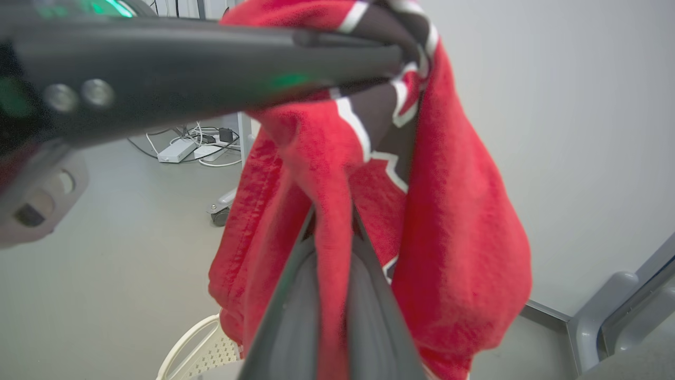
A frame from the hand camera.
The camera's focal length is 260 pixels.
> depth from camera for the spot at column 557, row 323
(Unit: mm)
The depth is 622 millimeters.
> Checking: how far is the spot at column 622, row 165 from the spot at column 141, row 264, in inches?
Looks like 40.8 inches.
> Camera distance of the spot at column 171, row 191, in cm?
Estimated at 93.1 centimeters.
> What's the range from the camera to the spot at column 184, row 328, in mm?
Looks like 532 millimeters.
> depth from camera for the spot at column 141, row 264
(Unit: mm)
656 millimeters, roughly.
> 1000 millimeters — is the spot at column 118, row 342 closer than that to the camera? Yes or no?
yes
